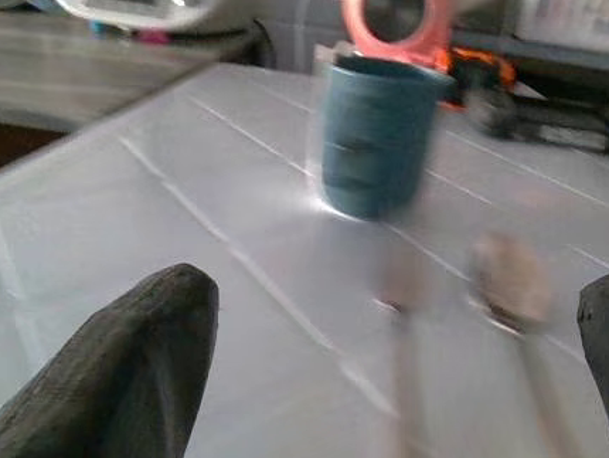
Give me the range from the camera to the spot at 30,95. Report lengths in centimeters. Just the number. 57.2
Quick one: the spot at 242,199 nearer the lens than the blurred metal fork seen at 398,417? nope
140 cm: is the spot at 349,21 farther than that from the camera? nope
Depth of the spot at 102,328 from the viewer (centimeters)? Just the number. 7.4
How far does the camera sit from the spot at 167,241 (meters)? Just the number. 0.327
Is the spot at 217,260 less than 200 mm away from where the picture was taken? nope
